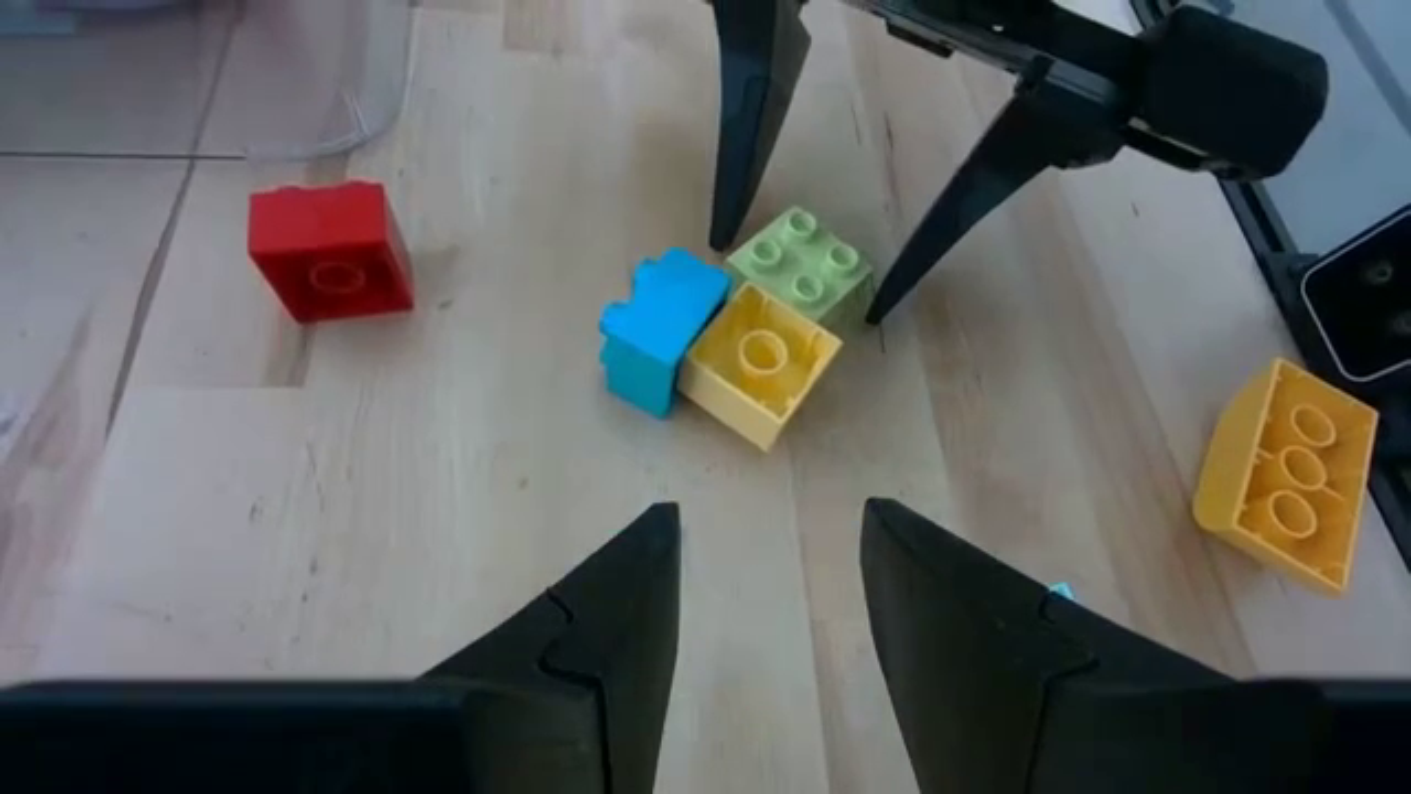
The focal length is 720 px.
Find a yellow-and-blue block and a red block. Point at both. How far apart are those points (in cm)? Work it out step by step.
Yellow-and-blue block: at (649, 327), depth ≈ 17.7 cm
Red block: at (325, 239), depth ≈ 17.5 cm
Difference across the image ≈ 8.3 cm
Depth difference = 17.7 − 17.5 = 0.2 cm
Straight-line distance = √(difference across the image² + depth difference²) = √(8.3² + 0.2²) = 8.3 cm
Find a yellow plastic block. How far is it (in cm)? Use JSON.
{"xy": [1282, 488], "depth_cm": 19.4}
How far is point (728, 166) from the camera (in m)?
0.211
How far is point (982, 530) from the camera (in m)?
0.199
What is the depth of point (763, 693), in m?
0.172
